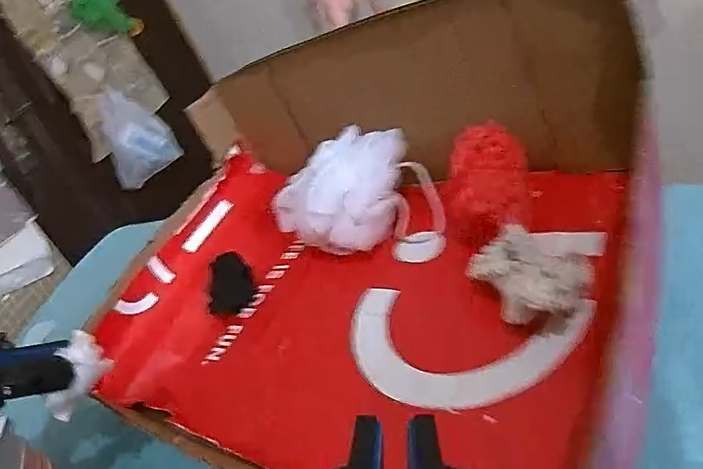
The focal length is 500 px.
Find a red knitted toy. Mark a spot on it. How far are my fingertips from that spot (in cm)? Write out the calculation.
Where the fingertips would meet: at (394, 441), depth ≈ 12.9 cm
Red knitted toy: at (487, 189), depth ≈ 27.8 cm
Forward = object depth - fingertip depth = 27.8 - 12.9 = 14.9 cm
Right of the fingertips ≈ 5.4 cm
Down from the fingertips ≈ -10.1 cm
Total distance = sqrt(forward^2 + right^2 + down^2) = sqrt(14.9^2 + 5.4^2 + (-10.1)^2) = 18.8 cm
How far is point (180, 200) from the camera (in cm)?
155.4
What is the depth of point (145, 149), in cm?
128.6
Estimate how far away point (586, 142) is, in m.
0.298
